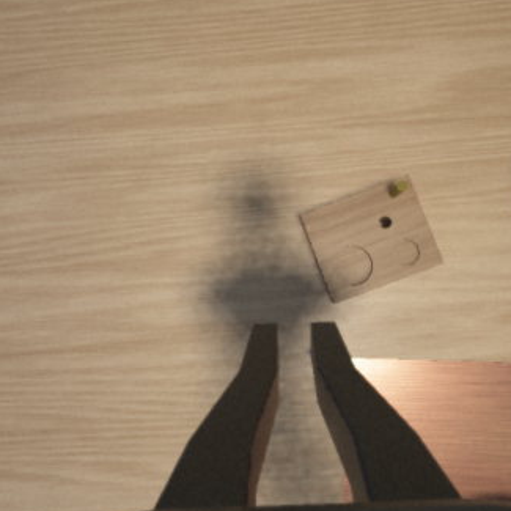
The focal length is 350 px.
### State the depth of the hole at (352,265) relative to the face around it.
6 millimetres

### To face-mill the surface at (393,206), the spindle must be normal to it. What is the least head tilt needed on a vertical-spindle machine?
0°

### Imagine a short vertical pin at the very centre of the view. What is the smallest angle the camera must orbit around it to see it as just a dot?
7°

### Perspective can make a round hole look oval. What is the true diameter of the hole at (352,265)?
28 millimetres

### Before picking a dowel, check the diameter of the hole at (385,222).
9 millimetres

